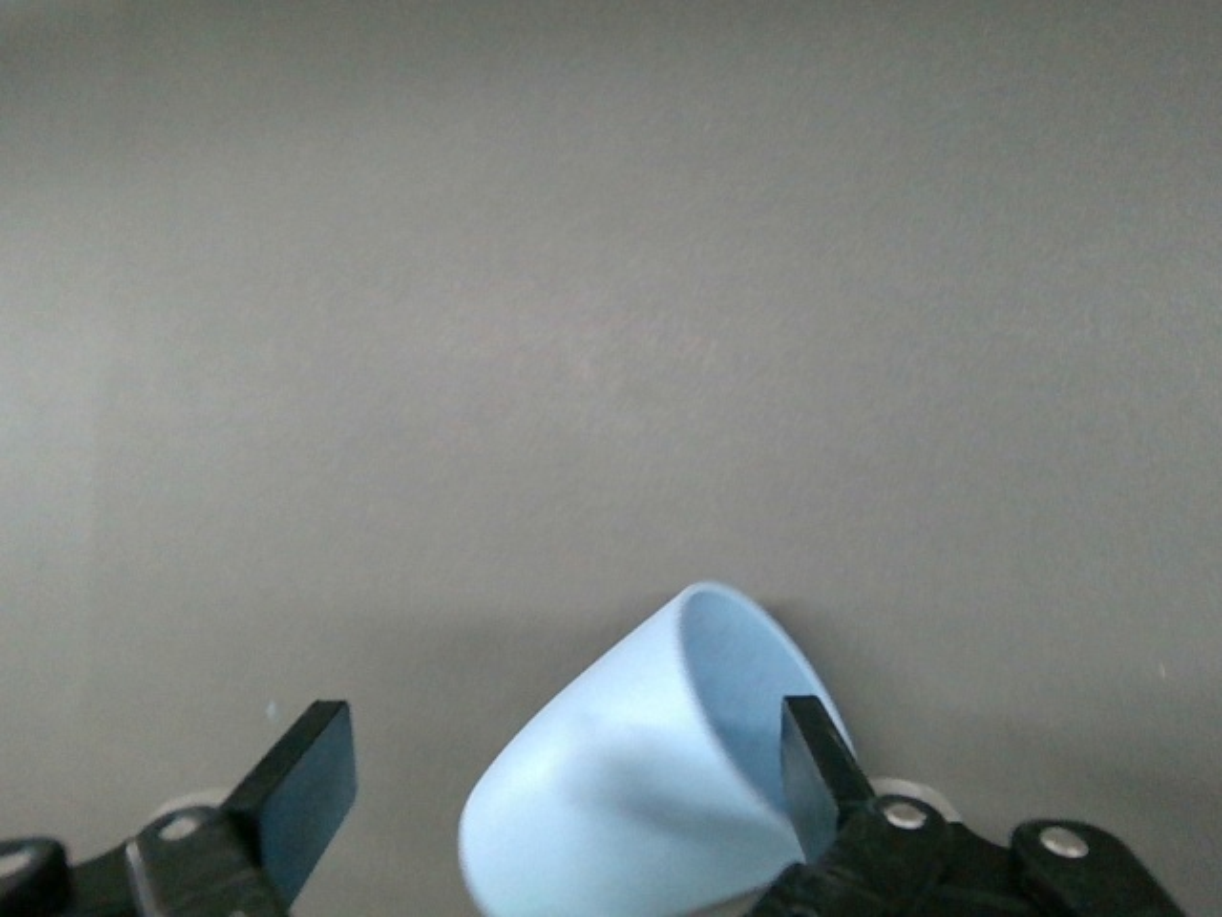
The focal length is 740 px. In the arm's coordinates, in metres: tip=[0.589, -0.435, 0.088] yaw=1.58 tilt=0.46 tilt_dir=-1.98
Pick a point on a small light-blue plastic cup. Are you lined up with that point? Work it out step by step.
Small light-blue plastic cup: pixel (640, 784)
Spot straight below the gripper: (598, 731)
Offset right in the picture ≈ 0.011 m
Offset up in the picture ≈ -0.011 m
Picture right, in the arm's axes = (cos(yaw), sin(yaw)) = (cos(1.58), sin(1.58)) = (-0.009, 1.000)
Picture up, in the arm's axes = (-sin(yaw), cos(yaw)) = (-1.000, -0.009)
Move = offset right * picture right + offset up * picture up = 0.011 * (-0.009, 1.000) + (-0.011) * (-1.000, -0.009) = (0.011, 0.011) m
New position = tip + move = (0.589, -0.435) + (0.011, 0.011) = (0.600, -0.424) m
Length of the move = sqrt(0.011^2 + 0.011^2) = 0.016 m
Lined up (within 0.02 m)? 0.016 < 0.02, so yes
